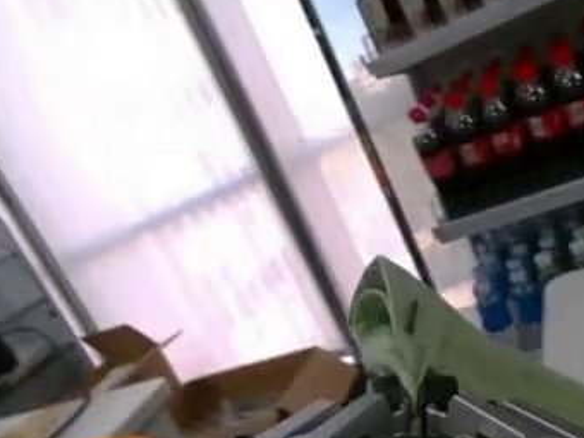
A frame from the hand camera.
The spot at pixel (311, 86) vs the spot at pixel (160, 270): is the first one farther from the camera? (yes/no) No
Tell me the distance between the camera and the spot at pixel (354, 86). I need it in cm. Answer in a sentence. The spot at pixel (354, 86) appears at a camera distance of 168 cm.
Is the spot at pixel (4, 215) less than 170 cm away from where the picture was taken? (yes/no) No
In this picture, how far from the camera is the spot at pixel (107, 28)? I need it in cm. Answer in a sentence. In this image, the depth of the spot at pixel (107, 28) is roughly 206 cm.
How much distance separates the camera from the spot at pixel (505, 191)? I need it in cm. Answer in a sentence. Seen from the camera, the spot at pixel (505, 191) lies at a depth of 109 cm.
Measure the spot at pixel (505, 191) to the spot at pixel (160, 270), straight line. I need it in cm. Answer in a sentence. The spot at pixel (505, 191) and the spot at pixel (160, 270) are 160 cm apart.
what depth is the spot at pixel (21, 229) at
I need it in cm. Answer in a sentence. The z-distance from the camera to the spot at pixel (21, 229) is 250 cm.
